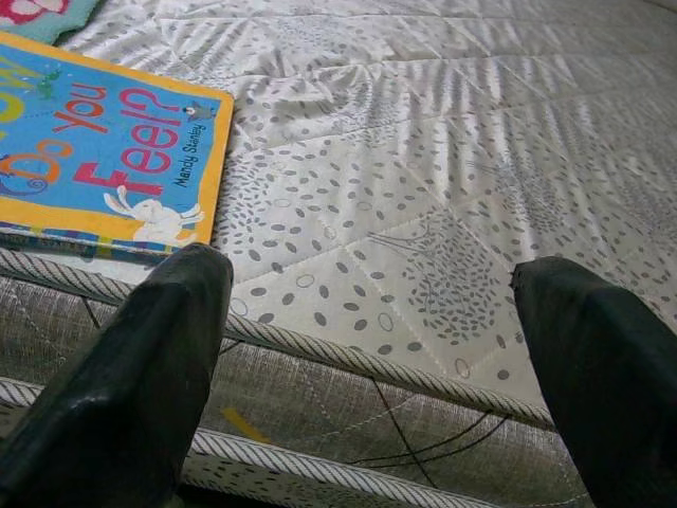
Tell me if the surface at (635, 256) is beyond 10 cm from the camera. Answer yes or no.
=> yes
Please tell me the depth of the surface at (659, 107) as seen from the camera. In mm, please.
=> 648 mm
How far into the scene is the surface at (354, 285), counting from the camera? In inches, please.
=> 9.9 in
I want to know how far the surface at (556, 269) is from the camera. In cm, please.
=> 8.7 cm
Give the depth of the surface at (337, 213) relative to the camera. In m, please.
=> 0.288 m
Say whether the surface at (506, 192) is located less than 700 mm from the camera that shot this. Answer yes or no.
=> yes
